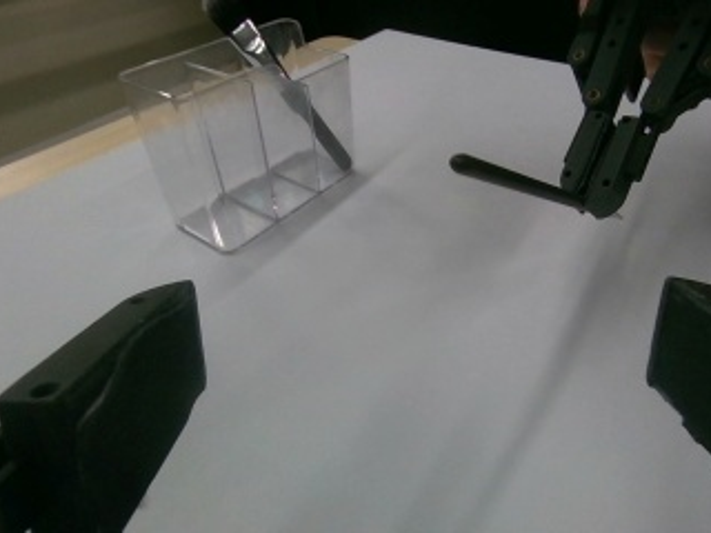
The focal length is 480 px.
1. How far is the surface at (221,309) from where the picture was taken in inches?
10.5
2. depth of the surface at (645,296)
(in inches)
10.1
3. What's the depth of the surface at (234,67) in this frame in inches?
12.3
4. Can you tell me which is farther away, the surface at (489,394) or the surface at (118,196)?
surface at (118,196)
5. which one is more distant the surface at (161,234) or the surface at (407,118)
surface at (407,118)
